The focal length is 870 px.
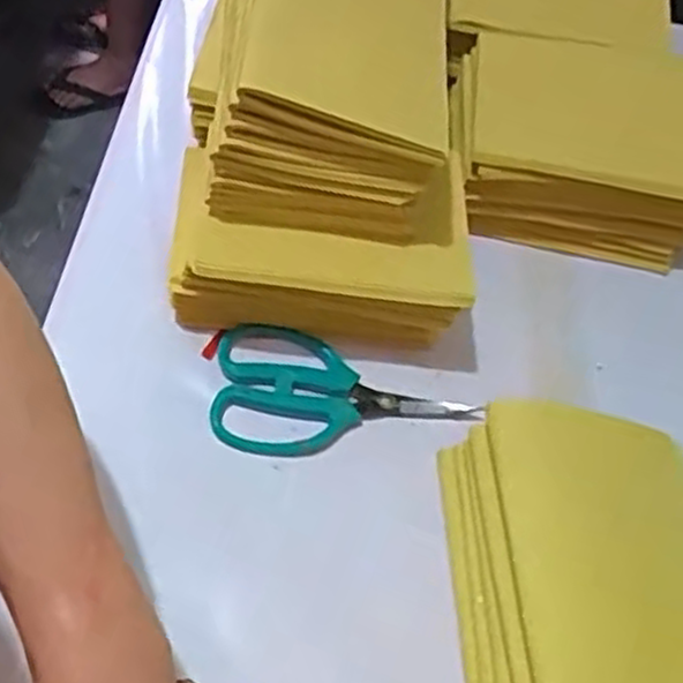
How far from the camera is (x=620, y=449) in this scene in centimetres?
48.2

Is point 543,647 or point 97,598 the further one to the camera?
point 543,647

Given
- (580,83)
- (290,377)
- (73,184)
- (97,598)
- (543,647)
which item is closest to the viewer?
(97,598)

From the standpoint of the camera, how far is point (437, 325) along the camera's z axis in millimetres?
519

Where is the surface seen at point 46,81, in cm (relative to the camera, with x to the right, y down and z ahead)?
(-67.5, -59.8, 188.7)

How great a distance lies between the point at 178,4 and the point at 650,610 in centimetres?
57.8

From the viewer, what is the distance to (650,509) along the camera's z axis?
476 mm

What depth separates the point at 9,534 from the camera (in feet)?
1.00

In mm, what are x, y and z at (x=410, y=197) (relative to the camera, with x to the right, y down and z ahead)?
(37, -80, 488)

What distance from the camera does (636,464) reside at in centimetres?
48.4

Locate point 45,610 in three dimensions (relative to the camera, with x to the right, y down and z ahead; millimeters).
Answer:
(-103, 93, 294)

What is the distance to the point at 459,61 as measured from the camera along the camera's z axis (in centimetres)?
64.6

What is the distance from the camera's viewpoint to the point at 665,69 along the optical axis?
65.3 centimetres

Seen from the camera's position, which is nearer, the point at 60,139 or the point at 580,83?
the point at 580,83

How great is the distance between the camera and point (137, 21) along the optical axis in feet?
5.68

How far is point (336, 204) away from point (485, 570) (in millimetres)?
207

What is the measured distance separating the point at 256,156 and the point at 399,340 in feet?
0.49

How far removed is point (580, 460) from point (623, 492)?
1.08 inches

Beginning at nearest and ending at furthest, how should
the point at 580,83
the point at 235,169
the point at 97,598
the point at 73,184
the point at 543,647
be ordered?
the point at 97,598
the point at 543,647
the point at 235,169
the point at 580,83
the point at 73,184

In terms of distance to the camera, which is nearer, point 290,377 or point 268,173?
point 268,173

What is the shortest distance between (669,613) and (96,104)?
1683 mm

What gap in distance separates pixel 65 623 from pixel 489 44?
1.731 feet

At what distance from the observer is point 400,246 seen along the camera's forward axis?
513 millimetres
